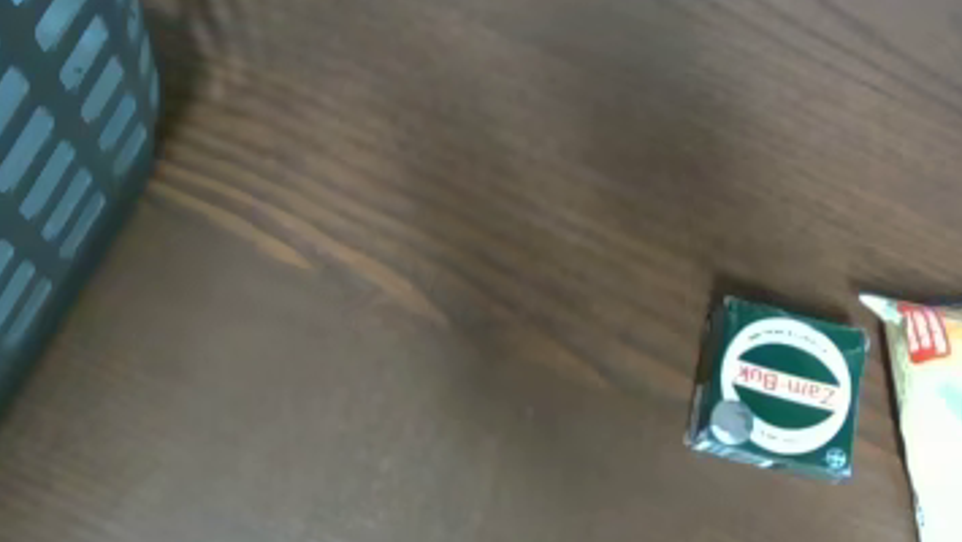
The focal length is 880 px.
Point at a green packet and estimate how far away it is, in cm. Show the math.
Position in the image: (779, 359)
Edge pixels: (700, 372), (854, 403)
Size in pixels = √((854 − 700)² + (403 − 372)²) = 157 px
Real size ≈ 6.3 cm
Depth = focal length × real size / size in pixels = 880 × 6.3 / 157 = 35.3 cm
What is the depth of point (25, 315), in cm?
30.4
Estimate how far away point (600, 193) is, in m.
0.40
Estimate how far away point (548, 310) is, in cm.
38.4
